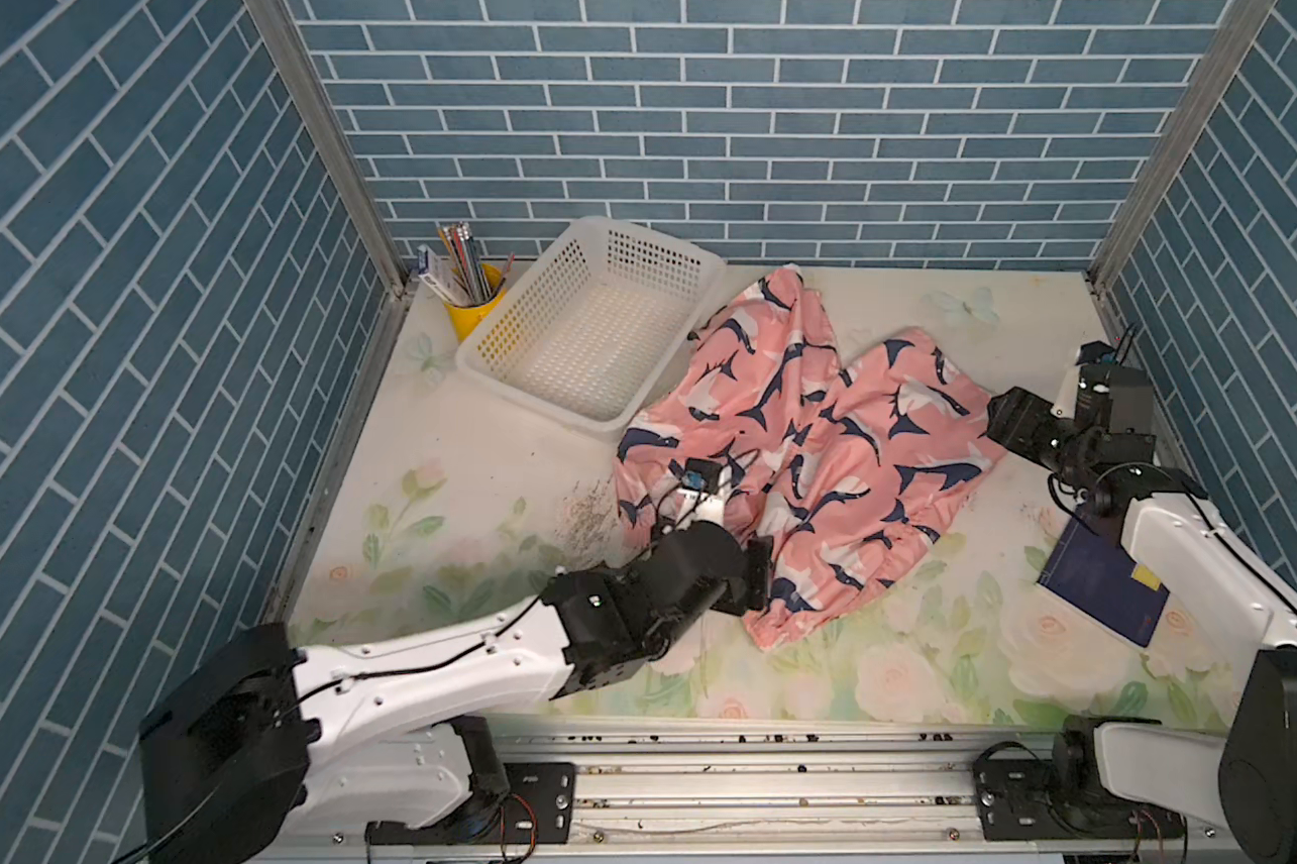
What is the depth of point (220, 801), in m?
0.401
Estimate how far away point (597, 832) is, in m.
0.735
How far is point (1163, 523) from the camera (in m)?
0.579
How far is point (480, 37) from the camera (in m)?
0.945
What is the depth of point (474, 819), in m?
0.644
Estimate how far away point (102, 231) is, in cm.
67.0
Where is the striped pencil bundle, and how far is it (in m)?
(475, 283), 1.069 m
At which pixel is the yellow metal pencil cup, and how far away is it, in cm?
(463, 318), 105.4 cm
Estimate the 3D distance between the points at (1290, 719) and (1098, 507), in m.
0.231
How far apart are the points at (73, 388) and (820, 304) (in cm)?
88.5
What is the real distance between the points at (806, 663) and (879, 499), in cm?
21.8
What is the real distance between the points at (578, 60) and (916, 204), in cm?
55.1
